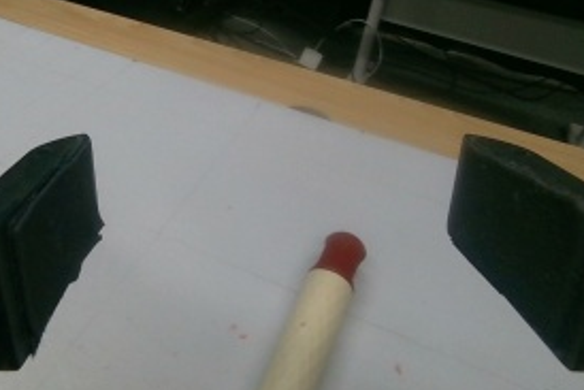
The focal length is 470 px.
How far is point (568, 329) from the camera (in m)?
0.07
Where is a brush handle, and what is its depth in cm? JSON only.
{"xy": [325, 295], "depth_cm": 20.8}
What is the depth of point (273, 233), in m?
0.26
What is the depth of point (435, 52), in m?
1.76
